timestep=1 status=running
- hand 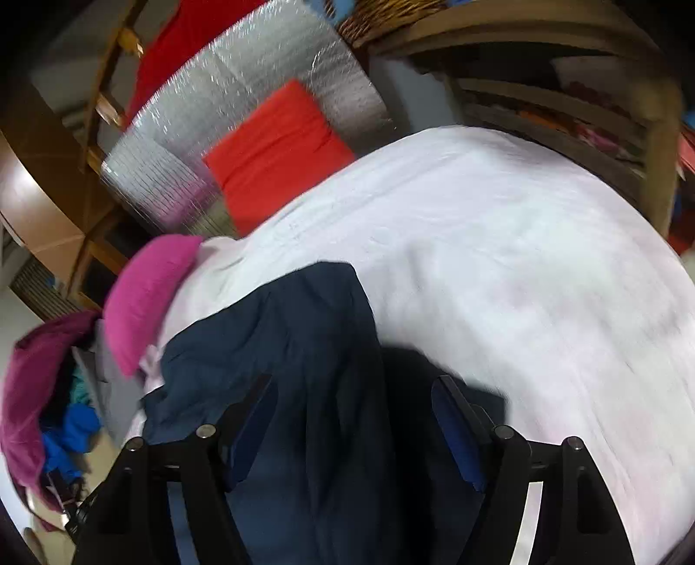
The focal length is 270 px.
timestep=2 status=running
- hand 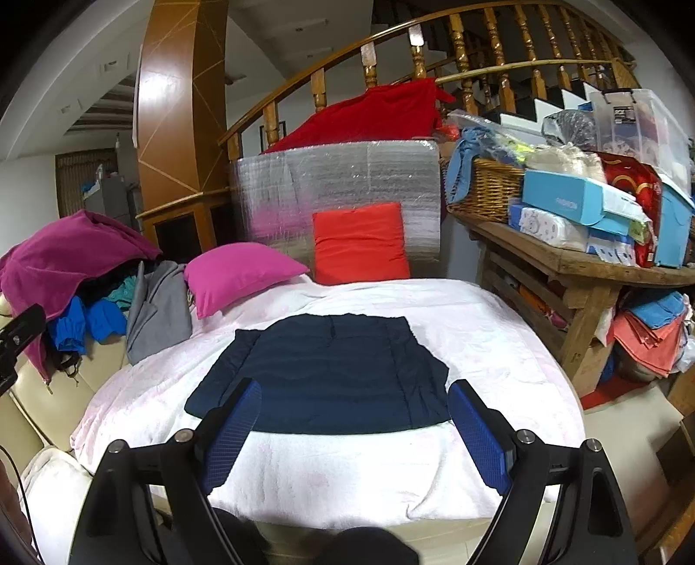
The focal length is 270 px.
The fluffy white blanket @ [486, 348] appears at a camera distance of five hundred ninety-eight millimetres.
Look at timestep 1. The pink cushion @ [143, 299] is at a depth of four hundred seventy-six millimetres.
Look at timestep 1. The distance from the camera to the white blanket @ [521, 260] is two hundred twenty-one millimetres.
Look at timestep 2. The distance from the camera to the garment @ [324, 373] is four hundred seventy-eight millimetres.
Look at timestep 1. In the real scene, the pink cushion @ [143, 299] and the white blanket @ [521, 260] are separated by six hundred ninety-two millimetres, point to point.
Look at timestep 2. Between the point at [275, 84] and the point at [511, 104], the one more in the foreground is the point at [511, 104].
